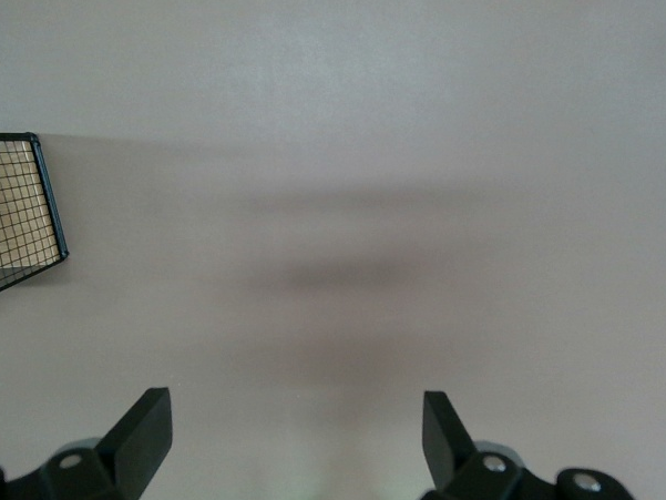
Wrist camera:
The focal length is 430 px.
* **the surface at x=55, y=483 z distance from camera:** 9.8 centimetres
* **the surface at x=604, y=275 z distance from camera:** 54.8 centimetres
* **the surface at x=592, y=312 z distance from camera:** 56.2 centimetres
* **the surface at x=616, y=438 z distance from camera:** 61.8 centimetres
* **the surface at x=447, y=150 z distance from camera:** 50.4 centimetres
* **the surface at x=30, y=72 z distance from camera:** 48.3 centimetres
